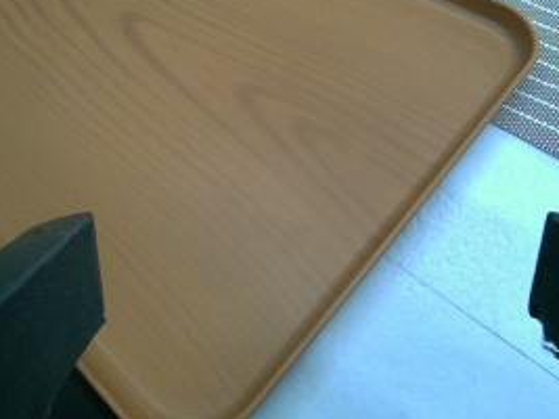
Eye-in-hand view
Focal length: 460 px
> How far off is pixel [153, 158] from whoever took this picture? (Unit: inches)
8.8 inches.
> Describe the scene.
A brown tray with a wood-grain pattern and a raised rim fills most of the view, and nothing is on the part that can be seen. It rests on a pale, shiny surface with a thin dark line across it, and a grey woven-looking material with light stripes shows at the top right. Dark gripper parts are visible at the left and right edges.
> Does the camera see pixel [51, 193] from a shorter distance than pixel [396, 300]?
No.
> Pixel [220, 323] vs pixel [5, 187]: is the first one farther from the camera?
No.
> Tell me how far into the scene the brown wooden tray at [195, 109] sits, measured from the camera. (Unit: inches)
9.3 inches.
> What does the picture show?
A close view of an empty-looking brown wood-grain tray on a pale surface, with dark gripper parts at the sides.
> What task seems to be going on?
The gripper is held open over a tray, but the exact task isn't clear.
